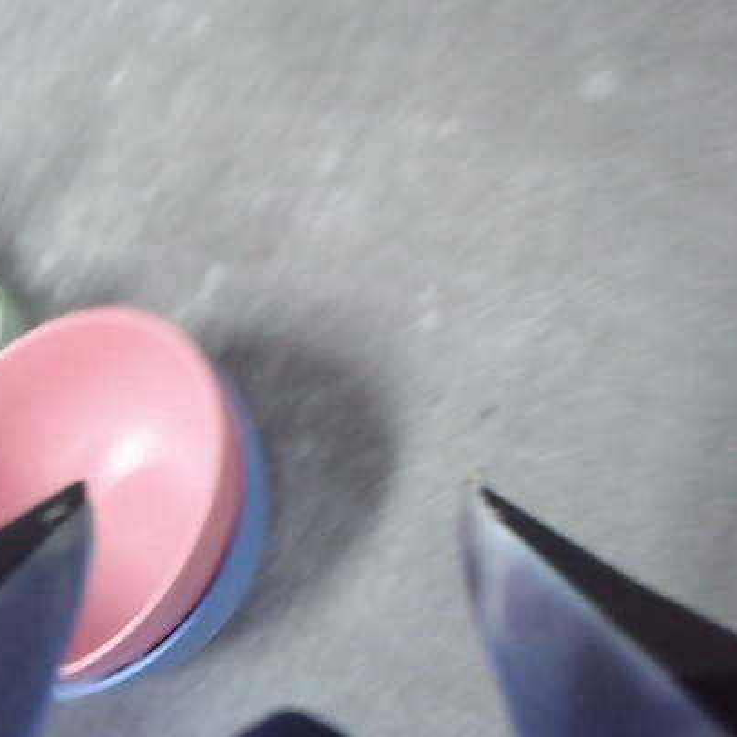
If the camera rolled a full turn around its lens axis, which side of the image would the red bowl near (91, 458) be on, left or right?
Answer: Left.
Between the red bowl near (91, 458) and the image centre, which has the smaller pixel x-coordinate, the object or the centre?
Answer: The object.
